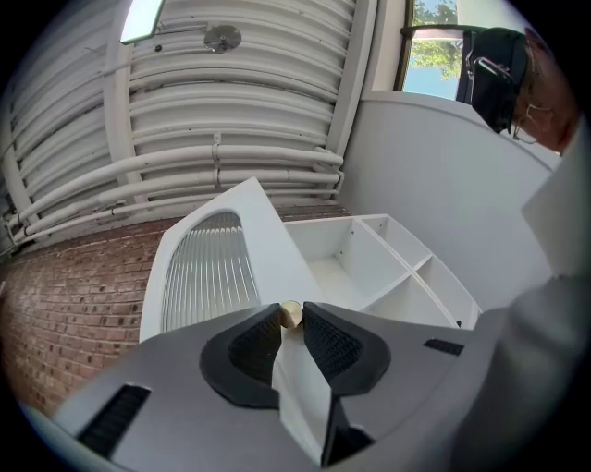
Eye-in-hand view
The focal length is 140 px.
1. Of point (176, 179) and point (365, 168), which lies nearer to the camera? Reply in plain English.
Point (176, 179) is closer.
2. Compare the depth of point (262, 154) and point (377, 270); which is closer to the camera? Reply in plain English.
Point (377, 270), I think.
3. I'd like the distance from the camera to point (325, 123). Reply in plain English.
Roughly 118 centimeters.
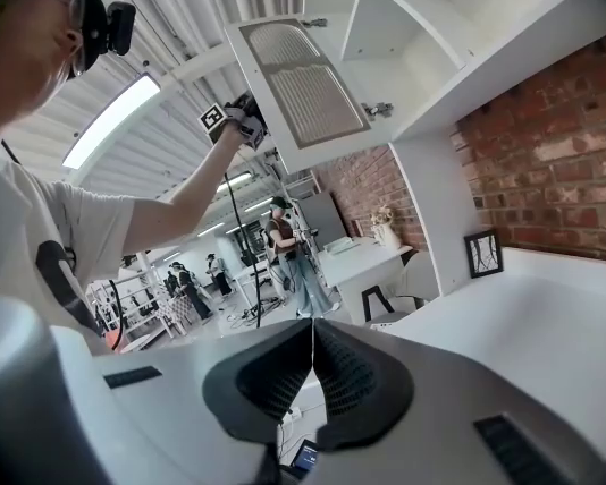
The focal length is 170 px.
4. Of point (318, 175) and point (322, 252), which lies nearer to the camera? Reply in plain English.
Point (322, 252) is closer.
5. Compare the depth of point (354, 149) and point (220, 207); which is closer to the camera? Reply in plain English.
Point (354, 149), I think.
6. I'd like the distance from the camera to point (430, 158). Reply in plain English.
Roughly 39 centimeters.
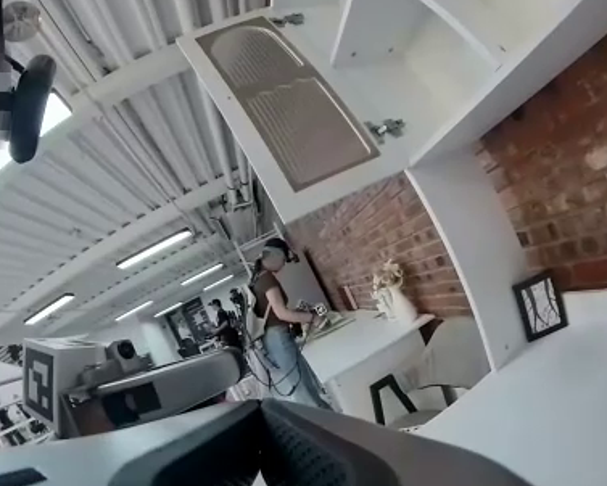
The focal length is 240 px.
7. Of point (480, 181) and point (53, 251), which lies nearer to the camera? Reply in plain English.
Point (480, 181) is closer.
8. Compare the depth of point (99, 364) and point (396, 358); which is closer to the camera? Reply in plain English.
Point (99, 364), I think.
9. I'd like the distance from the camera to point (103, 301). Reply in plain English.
Roughly 313 centimeters.
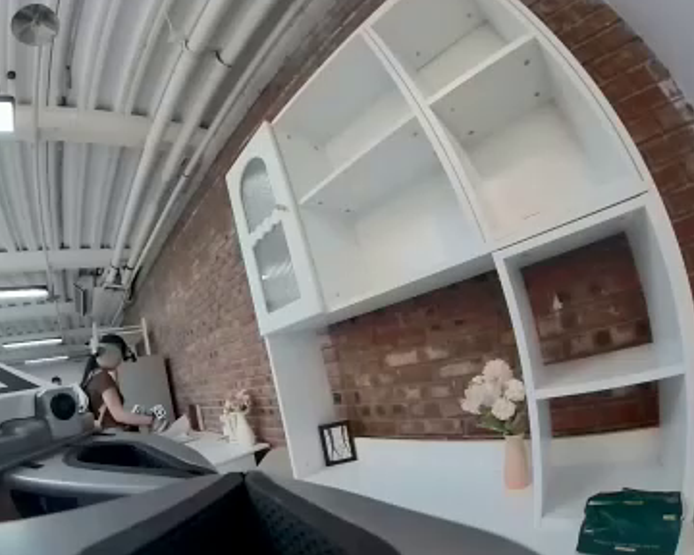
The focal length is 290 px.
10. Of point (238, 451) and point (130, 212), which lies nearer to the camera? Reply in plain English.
Point (238, 451) is closer.
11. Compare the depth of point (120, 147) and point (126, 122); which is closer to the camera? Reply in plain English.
Point (126, 122), I think.
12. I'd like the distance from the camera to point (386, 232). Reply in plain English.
Roughly 95 centimeters.
